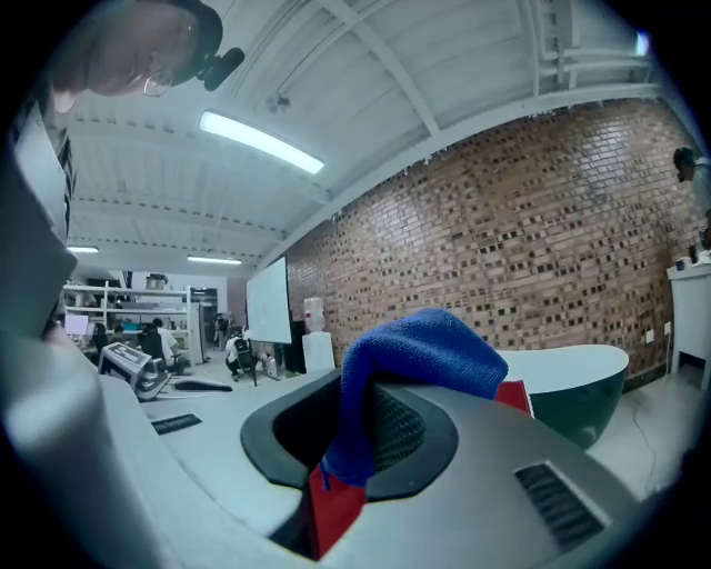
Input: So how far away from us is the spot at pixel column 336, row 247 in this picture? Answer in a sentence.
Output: The depth of the spot at pixel column 336, row 247 is 2643 mm.
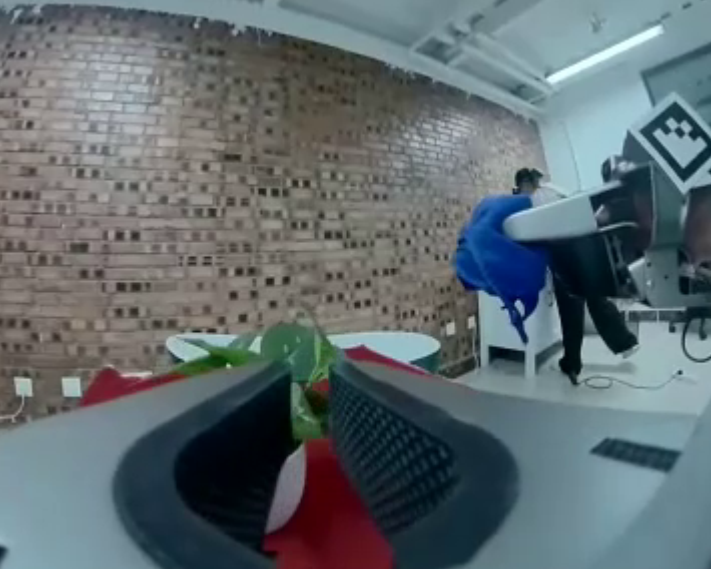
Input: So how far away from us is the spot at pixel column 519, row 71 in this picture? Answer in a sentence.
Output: The depth of the spot at pixel column 519, row 71 is 2977 mm.
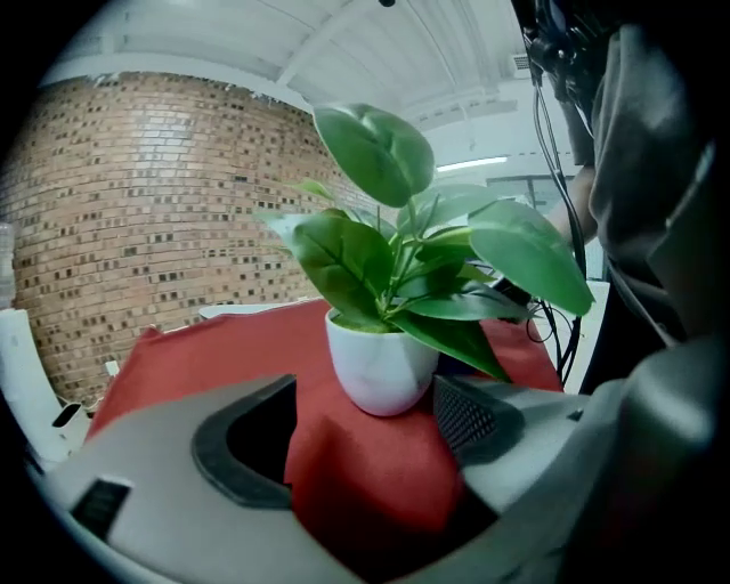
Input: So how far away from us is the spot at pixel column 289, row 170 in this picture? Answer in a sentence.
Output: The depth of the spot at pixel column 289, row 170 is 1481 mm.
